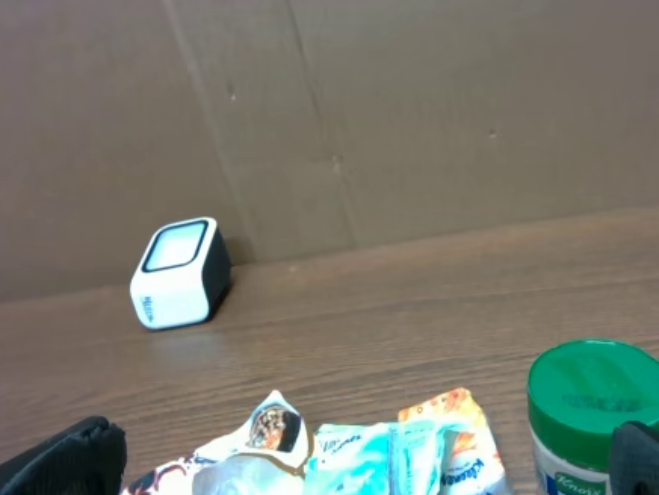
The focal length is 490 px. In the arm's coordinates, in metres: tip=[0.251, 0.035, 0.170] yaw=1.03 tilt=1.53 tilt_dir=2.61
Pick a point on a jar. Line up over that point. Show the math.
Jar: pixel (600, 385)
Where the gripper would land: below the image
Gap right in the image: about 0.083 m
Gap up in the image: about 0.110 m
Image right, in the arm's axes = (cos(yaw), sin(yaw)) = (cos(1.03), sin(1.03)) = (0.515, 0.857)
Image up, in the arm's axes = (-sin(yaw), cos(yaw)) = (-0.857, 0.515)
Move = gap right * image right + gap up * image up = 0.083 * (0.515, 0.857) + 0.110 * (-0.857, 0.515) = (-0.052, 0.128) m
Target = tip + move = (0.251, 0.035) + (-0.052, 0.128) = (0.199, 0.163) m
Distance to move = sqrt((-0.052)^2 + 0.128^2) = 0.138 m
Lined up before moving (within 0.02 m)? 0.138 >= 0.02, so no
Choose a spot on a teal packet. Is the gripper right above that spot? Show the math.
Teal packet: pixel (372, 483)
Where the gripper would land: below the image
Gap right in the image: about -0.028 m
Gap up in the image: about 0.086 m
Image right, in the arm's axes = (cos(yaw), sin(yaw)) = (cos(1.03), sin(1.03)) = (0.515, 0.857)
Image up, in the arm's axes = (-sin(yaw), cos(yaw)) = (-0.857, 0.515)
Move = gap right * image right + gap up * image up = -0.028 * (0.515, 0.857) + 0.086 * (-0.857, 0.515) = (-0.088, 0.020) m
Target = tip + move = (0.251, 0.035) + (-0.088, 0.020) = (0.163, 0.055) m
Distance to move = sqrt((-0.088)^2 + 0.020^2) = 0.090 m
Lined up (within 0.02 m)? 0.090 >= 0.02, so no
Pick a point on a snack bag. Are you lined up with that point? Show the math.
Snack bag: pixel (476, 492)
Where the gripper would land: below the image
Gap right in the image: about 0.018 m
Gap up in the image: about 0.112 m
Image right, in the arm's axes = (cos(yaw), sin(yaw)) = (cos(1.03), sin(1.03)) = (0.515, 0.857)
Image up, in the arm's axes = (-sin(yaw), cos(yaw)) = (-0.857, 0.515)
Move = gap right * image right + gap up * image up = 0.018 * (0.515, 0.857) + 0.112 * (-0.857, 0.515) = (-0.087, 0.073) m
Target = tip + move = (0.251, 0.035) + (-0.087, 0.073) = (0.164, 0.108) m
Distance to move = sqrt((-0.087)^2 + 0.073^2) = 0.114 m
Lined up (within 0.02 m)? 0.114 >= 0.02, so no
